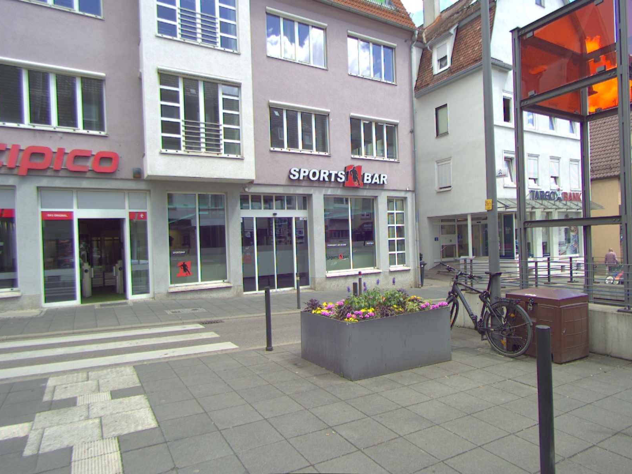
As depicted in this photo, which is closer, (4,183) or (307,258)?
(4,183)

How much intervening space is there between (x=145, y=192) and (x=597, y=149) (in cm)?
2962

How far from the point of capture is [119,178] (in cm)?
1073

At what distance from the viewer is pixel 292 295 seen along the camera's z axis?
39.9ft

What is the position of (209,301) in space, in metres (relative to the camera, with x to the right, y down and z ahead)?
(-2.89, 1.68, 10.54)

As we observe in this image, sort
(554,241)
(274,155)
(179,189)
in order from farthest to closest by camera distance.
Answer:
(554,241) > (274,155) > (179,189)

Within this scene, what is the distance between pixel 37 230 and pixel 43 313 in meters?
2.41

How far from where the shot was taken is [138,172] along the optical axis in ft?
35.7

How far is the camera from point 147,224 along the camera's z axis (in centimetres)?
1123

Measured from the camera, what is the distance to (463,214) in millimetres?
22999

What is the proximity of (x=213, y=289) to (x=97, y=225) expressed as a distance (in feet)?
31.1

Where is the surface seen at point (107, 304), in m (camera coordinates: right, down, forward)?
(-5.26, 1.64, 9.79)

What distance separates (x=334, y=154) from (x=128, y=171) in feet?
22.9

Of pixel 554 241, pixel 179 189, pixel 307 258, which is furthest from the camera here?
pixel 554 241

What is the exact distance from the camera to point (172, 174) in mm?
10998

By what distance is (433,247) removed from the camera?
74.8 ft

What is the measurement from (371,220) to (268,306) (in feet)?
23.2

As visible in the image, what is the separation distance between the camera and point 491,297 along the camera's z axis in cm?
553

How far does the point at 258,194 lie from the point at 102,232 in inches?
378

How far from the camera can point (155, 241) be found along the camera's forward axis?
11159 millimetres

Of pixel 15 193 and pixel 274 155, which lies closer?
pixel 15 193

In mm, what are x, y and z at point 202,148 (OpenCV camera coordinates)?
(-3262, -2434, 11196)

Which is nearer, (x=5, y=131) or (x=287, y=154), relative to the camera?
(x=5, y=131)
